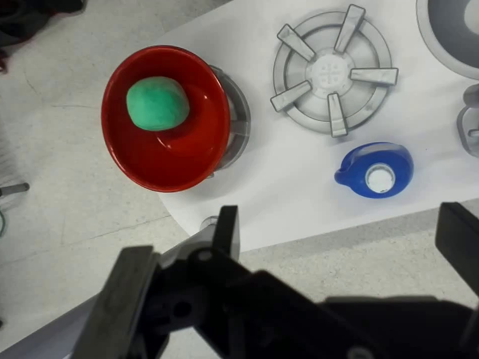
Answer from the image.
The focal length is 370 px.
Say the depth of the green ball. Answer in inches. -> 15.6 inches
How wide is the green ball where the fingers would close on it, in inches? -> 2.6 inches
Quick one: the red bowl or the blue bottle, which is farther out from the camera? -> the red bowl
